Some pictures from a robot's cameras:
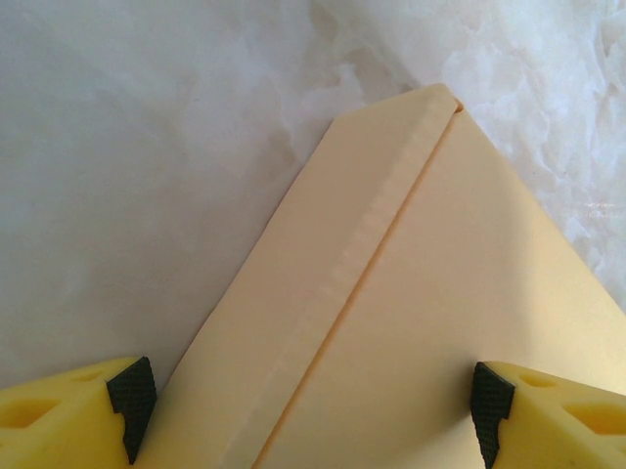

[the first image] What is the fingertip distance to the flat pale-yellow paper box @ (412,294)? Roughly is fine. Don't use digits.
Three centimetres
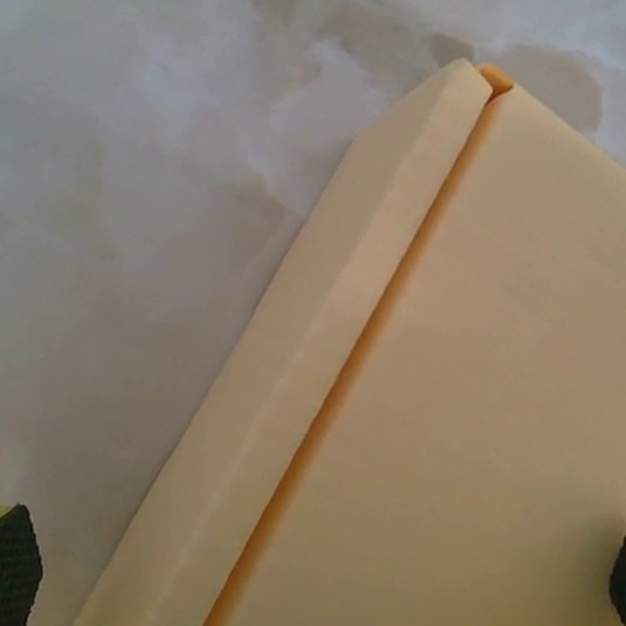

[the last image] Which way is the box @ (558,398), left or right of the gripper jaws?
Right
